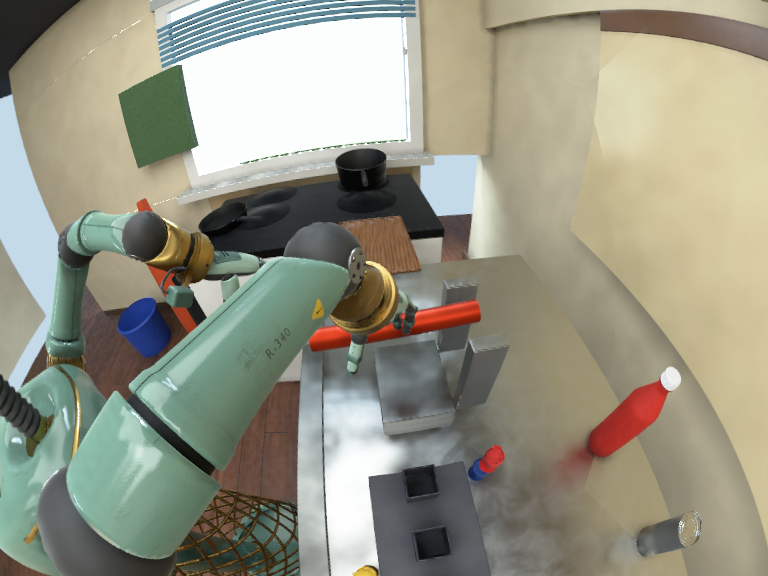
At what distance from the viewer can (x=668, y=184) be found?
1.627ft

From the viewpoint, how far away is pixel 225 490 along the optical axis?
22.79 inches

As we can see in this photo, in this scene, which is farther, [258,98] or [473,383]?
[258,98]

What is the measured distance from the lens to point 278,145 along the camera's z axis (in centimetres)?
150.7

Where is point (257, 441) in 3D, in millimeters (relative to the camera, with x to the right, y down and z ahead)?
(-670, 812, 1325)

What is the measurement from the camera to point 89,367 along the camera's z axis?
1.62m

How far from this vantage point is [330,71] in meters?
1.28

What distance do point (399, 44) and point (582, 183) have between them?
117.7 centimetres

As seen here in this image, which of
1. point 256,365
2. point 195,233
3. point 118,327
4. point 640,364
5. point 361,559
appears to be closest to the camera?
point 256,365

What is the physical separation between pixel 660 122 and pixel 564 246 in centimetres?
73.7

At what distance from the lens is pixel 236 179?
1559 millimetres

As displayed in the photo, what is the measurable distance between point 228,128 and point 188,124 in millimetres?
249

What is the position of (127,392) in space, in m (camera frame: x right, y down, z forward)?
(-1.869, 0.761, 1.489)

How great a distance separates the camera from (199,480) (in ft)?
0.25

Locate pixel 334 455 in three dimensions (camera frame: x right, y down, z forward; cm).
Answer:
(-9.1, 30.6, 47.8)

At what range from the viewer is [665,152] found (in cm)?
47.4

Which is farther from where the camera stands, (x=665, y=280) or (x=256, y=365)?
(x=665, y=280)

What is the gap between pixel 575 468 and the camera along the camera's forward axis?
15.79 inches

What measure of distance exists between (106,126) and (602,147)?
2.69 metres

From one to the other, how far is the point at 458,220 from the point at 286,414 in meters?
2.46

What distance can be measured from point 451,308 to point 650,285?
71.8 cm

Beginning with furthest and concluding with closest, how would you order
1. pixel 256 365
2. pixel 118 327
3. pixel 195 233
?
pixel 118 327 → pixel 195 233 → pixel 256 365

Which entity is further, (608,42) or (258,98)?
(258,98)
